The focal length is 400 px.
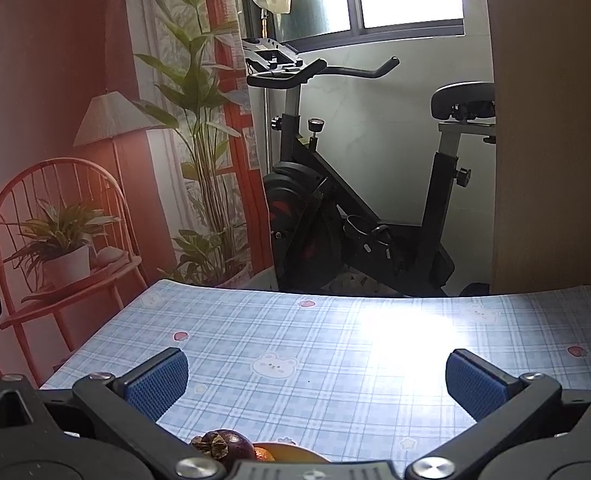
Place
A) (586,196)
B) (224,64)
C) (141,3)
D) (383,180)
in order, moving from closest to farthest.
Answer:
(586,196), (141,3), (224,64), (383,180)

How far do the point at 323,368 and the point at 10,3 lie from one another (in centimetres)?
109.0

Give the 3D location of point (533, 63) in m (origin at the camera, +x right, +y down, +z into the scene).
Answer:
(0.387, -0.296, 0.537)

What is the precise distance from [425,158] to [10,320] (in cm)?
143.8

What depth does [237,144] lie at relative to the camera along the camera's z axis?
1.317 meters

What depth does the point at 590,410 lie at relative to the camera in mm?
61

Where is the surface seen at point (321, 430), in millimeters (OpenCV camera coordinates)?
(29, 219, 429)

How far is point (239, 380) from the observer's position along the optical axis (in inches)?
20.90

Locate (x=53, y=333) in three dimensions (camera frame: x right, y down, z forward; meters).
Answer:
(-0.671, 0.252, 0.952)

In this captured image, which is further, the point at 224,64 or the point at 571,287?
the point at 224,64

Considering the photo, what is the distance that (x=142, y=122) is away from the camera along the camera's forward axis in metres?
1.062

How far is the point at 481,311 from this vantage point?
1.925 ft

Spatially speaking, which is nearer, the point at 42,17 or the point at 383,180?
the point at 42,17

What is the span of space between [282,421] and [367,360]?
15.0 centimetres

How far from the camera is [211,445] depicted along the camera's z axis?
1.083 ft

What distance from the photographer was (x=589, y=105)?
494 mm

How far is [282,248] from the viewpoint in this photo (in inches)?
61.93

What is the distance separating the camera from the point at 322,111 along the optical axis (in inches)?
63.13

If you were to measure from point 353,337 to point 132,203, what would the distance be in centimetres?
78.7

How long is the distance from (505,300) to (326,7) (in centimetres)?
151.0

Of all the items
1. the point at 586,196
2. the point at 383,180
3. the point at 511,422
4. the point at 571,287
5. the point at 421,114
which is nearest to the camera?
the point at 511,422

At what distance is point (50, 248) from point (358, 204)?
93.3cm
